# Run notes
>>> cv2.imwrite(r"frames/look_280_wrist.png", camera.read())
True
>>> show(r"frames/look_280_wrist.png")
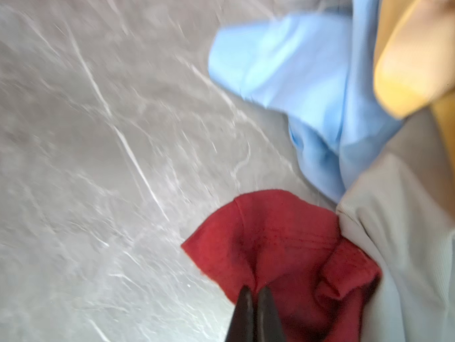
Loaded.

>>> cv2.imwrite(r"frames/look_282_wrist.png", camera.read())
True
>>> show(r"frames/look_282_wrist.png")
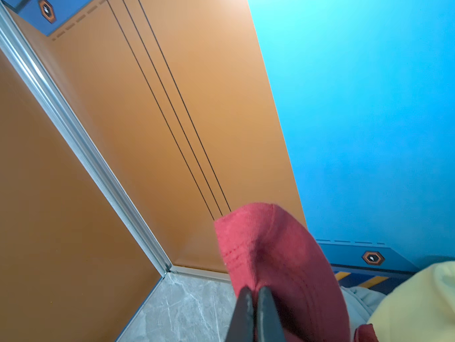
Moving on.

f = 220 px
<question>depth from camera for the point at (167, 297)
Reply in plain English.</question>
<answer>Depth: 78 cm.</answer>
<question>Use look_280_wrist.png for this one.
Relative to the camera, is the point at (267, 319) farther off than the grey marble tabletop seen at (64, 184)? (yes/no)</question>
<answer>No</answer>
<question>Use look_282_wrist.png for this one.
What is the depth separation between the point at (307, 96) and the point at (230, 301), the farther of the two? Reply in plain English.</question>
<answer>Close to 30 cm.</answer>
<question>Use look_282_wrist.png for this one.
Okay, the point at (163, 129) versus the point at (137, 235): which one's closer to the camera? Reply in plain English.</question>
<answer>It's the point at (163, 129).</answer>
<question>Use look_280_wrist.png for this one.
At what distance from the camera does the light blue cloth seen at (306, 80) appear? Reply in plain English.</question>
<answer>Its depth is about 19 cm.</answer>
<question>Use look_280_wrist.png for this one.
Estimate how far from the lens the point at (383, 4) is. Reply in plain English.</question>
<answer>I'd estimate 12 cm.</answer>
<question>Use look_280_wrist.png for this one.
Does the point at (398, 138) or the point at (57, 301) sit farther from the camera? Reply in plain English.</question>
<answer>The point at (57, 301) is the more distant one.</answer>
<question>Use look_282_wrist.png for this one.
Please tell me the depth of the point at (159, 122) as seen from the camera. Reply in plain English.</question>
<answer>I'd estimate 57 cm.</answer>
